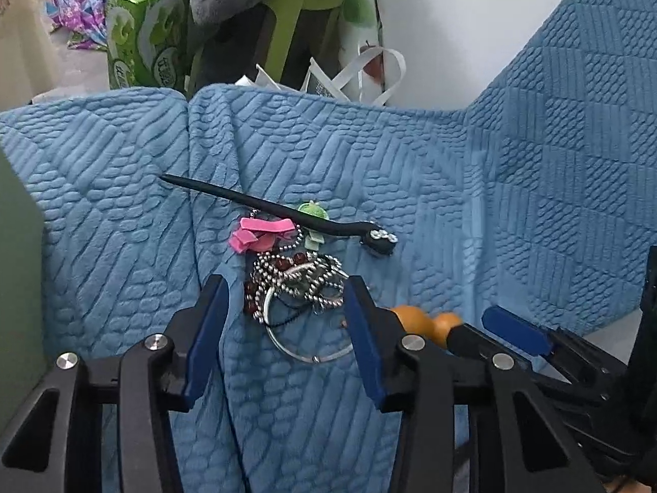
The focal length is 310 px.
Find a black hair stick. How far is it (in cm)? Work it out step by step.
Location: (272, 210)
Edges: (198, 180), (395, 244)
Size in pixels = sqrt((395 - 198)**2 + (244 - 180)**2) = 207 px
True size ~ 15.0 cm
Depth = focal length * true size / size in pixels = 310 * 15.0 / 207 = 22.5 cm
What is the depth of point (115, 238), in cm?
18.1
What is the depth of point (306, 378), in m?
0.167
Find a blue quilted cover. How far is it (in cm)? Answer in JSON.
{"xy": [394, 164], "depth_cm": 30.0}
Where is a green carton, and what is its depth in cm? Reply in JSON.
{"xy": [146, 33], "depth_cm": 56.6}
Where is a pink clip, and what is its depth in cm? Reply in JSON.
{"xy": [264, 240], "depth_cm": 19.7}
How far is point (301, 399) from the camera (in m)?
0.159
